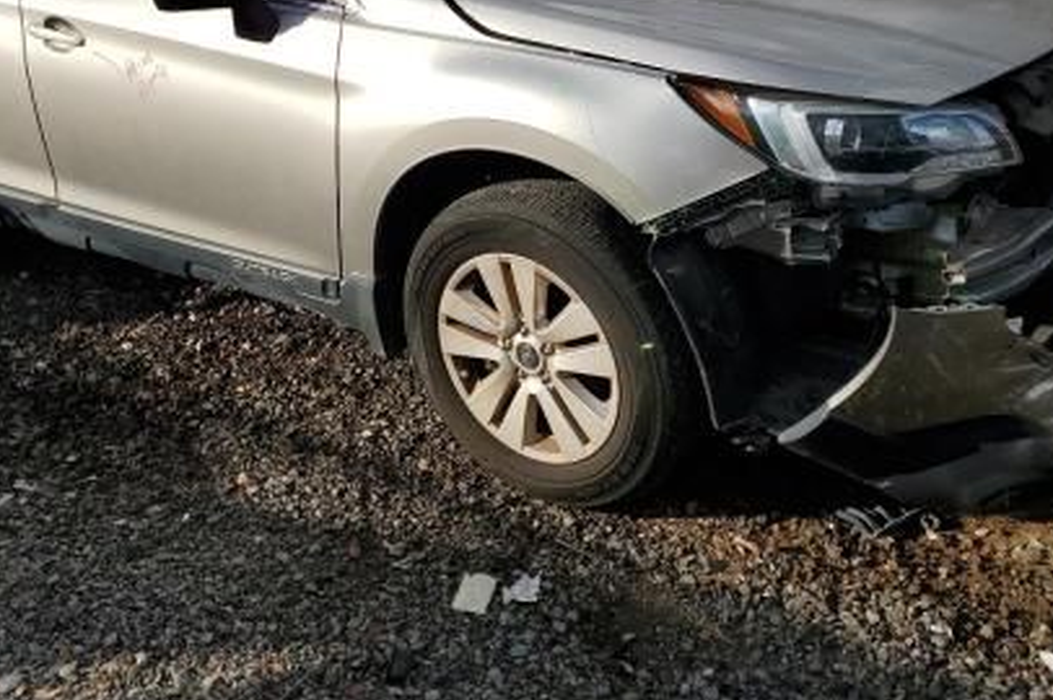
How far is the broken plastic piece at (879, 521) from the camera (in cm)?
344.7
